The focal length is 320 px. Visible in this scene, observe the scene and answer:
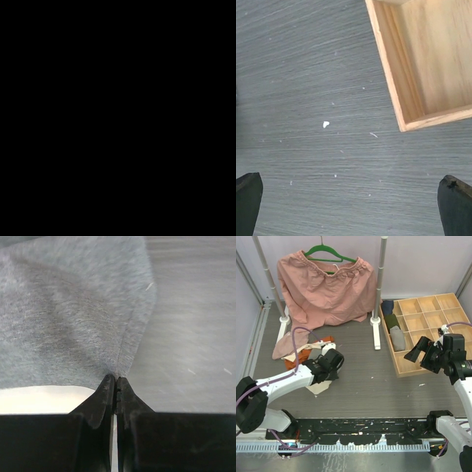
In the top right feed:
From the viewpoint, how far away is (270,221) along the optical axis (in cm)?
46.1

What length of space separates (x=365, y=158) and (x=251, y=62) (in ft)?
0.68

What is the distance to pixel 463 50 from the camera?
0.28 m

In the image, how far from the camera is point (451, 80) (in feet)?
0.94

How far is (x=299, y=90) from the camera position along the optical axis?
0.39 m

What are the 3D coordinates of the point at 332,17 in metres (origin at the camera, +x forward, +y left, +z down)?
(0.349, 0.023, -0.108)

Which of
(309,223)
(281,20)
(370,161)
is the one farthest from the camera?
(309,223)

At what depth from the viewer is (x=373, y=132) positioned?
34.2 centimetres

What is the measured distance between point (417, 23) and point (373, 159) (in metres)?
0.14

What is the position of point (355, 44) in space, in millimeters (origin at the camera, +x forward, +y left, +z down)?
(339, -2, -76)

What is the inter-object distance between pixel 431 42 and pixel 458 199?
0.663 feet

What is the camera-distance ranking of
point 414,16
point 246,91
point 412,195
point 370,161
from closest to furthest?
1. point 414,16
2. point 412,195
3. point 370,161
4. point 246,91

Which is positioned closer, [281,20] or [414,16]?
[414,16]

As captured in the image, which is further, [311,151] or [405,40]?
[311,151]

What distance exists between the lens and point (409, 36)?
0.30 meters

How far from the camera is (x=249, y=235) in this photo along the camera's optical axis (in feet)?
0.42

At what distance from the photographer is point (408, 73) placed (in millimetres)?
294

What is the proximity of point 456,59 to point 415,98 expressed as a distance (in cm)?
4.9

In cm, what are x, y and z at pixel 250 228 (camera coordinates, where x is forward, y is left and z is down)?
(13.0, 4.4, 4.6)

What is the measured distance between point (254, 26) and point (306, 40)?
0.294ft

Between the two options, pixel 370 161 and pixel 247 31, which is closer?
pixel 370 161

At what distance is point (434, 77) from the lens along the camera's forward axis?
0.964 ft

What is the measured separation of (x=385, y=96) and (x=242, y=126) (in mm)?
238
